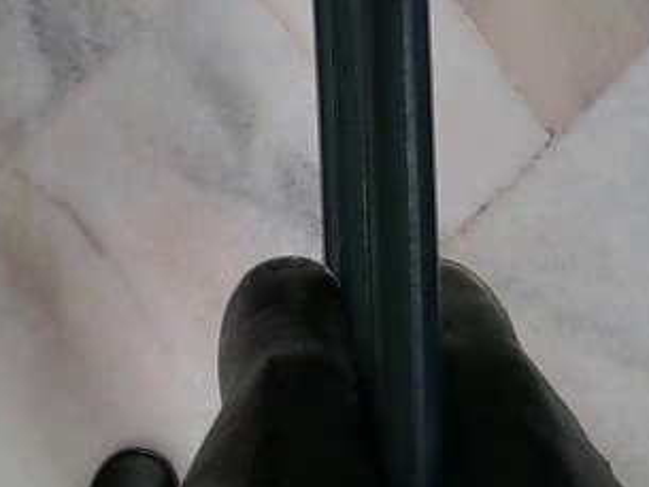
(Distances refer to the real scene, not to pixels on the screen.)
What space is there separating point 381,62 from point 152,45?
0.62 metres

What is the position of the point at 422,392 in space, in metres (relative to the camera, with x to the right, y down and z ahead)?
(0.007, 0.011, 0.067)

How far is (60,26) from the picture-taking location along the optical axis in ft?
2.15

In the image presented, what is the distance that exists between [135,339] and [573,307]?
0.33 meters

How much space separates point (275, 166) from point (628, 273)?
0.930 feet

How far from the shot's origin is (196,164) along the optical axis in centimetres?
65.6

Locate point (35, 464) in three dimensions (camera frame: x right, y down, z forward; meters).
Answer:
(-0.212, 0.163, 0.618)

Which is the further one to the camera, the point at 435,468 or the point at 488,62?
the point at 488,62

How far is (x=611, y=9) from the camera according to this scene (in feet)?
2.35

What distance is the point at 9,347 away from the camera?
24.54 inches

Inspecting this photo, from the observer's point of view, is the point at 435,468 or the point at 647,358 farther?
the point at 647,358

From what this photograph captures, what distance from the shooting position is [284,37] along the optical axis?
0.68 meters

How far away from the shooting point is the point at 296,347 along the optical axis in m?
0.08

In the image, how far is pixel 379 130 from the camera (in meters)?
0.07

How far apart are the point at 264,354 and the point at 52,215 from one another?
59.8 cm

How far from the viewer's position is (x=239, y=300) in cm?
9.3

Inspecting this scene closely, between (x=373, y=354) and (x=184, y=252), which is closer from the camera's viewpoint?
(x=373, y=354)

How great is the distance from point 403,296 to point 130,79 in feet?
2.04

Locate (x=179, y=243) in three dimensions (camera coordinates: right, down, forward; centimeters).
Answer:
(-11.0, 0.0, 64.8)

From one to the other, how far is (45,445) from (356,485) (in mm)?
609

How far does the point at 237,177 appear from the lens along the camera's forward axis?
2.163 ft
